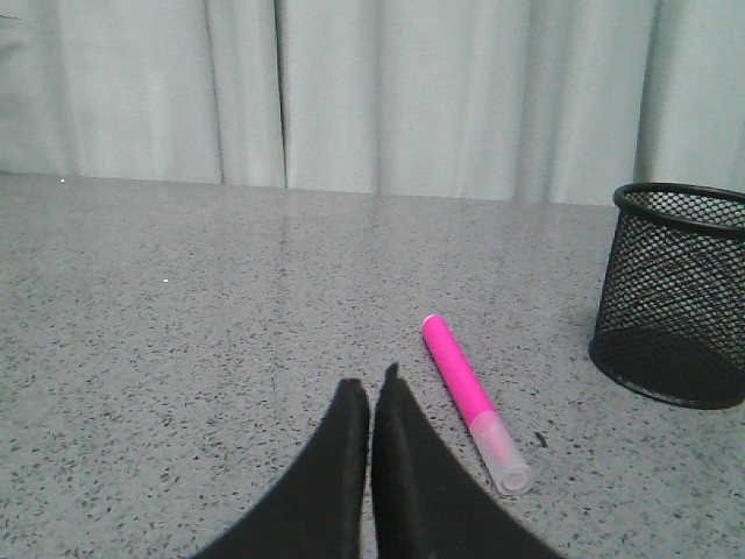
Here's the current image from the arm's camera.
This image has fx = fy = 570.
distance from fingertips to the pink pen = 6.4 in
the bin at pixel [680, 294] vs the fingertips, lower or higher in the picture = higher
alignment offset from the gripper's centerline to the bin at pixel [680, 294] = right: 6.0 in, then down: 1.8 in
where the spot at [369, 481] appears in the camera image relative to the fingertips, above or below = below
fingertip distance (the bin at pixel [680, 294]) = 8.9 in
